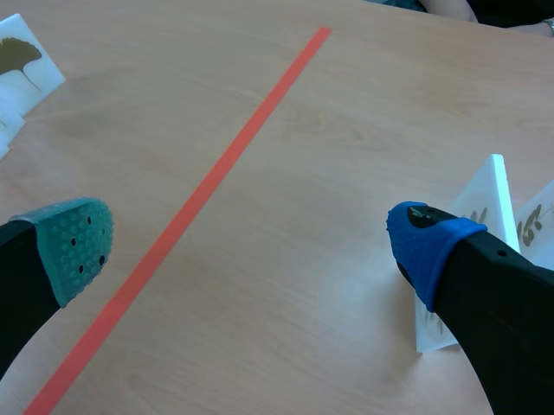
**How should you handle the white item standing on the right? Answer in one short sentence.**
Grip it gently by its edges so it doesn't bend or get marked.

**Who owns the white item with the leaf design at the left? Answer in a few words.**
Can't tell from the photo

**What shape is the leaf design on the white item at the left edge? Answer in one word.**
Fan

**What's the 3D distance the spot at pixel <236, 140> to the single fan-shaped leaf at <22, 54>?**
Roughly 30.0 cm.

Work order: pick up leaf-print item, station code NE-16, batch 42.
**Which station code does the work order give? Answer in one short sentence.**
The station code is NE-16.

